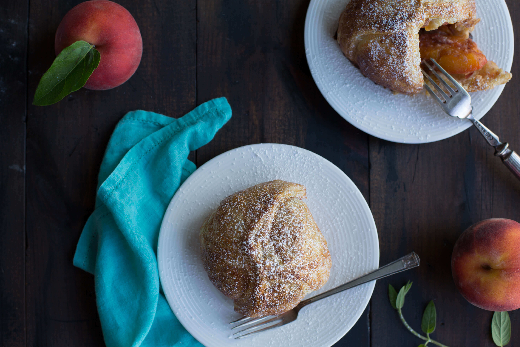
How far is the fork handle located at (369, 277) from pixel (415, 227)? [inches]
3.0

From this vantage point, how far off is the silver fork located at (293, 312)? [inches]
16.5

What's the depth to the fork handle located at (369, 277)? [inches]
16.3

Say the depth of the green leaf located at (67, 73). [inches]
15.1

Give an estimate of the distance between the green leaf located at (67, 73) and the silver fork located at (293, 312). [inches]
11.0

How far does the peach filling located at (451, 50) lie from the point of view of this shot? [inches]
16.4

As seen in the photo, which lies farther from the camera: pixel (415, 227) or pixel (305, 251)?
pixel (415, 227)

